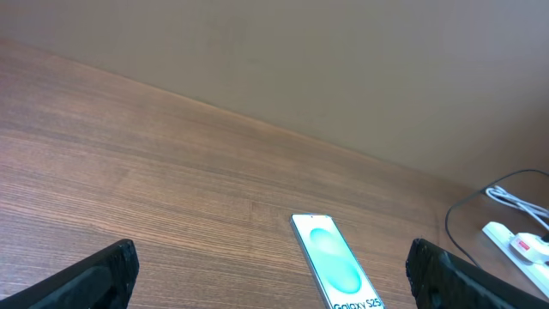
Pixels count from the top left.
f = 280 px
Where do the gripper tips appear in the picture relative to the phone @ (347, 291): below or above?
The gripper tips appear above the phone @ (347, 291) in the picture.

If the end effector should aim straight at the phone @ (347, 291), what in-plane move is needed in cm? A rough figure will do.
Pointing the fingers straight at the phone calls for a shift of 8cm to the right and 20cm down.

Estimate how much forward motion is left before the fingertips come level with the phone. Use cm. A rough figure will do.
Ignoring sideways offset, the phone is ahead of the fingertips along the gripper's axis by 14cm.

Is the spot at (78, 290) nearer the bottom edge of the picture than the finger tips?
Yes.

